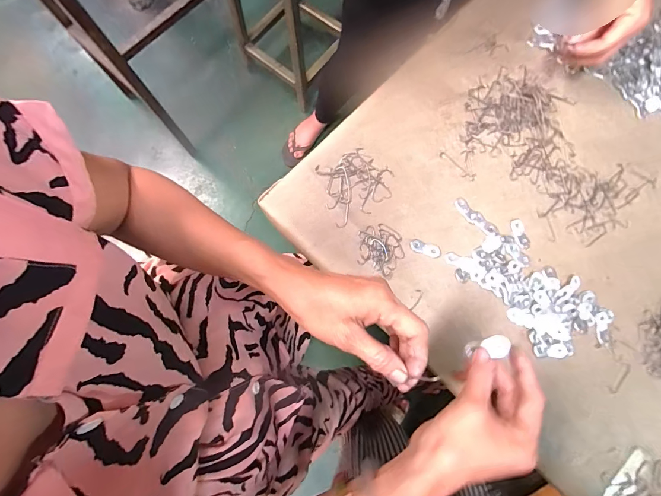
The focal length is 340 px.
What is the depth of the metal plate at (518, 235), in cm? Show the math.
Endpoints: (514, 219), (524, 249)
Real size: about 4.1 cm
Apparent size = sqrt((524 - 514)^2 + (249 - 219)^2) = 32 px
Depth = focal length * real size / apparent size = 340 * 4.1 / 32 = 43.6 cm
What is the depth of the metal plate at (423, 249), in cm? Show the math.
Endpoints: (409, 243), (441, 254)
Real size: about 4.2 cm
Apparent size = sqrt((441 - 409)^2 + (254 - 243)^2) = 34 px
Depth = focal length * real size / apparent size = 340 * 4.2 / 34 = 42.0 cm
